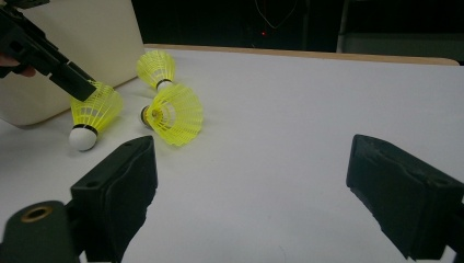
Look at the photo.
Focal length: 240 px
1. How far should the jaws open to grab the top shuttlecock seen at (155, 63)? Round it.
0.06 m
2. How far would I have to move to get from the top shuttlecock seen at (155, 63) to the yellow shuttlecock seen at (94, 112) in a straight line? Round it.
0.13 m
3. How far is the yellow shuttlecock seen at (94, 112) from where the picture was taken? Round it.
0.28 m
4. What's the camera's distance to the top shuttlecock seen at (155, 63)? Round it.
0.37 m
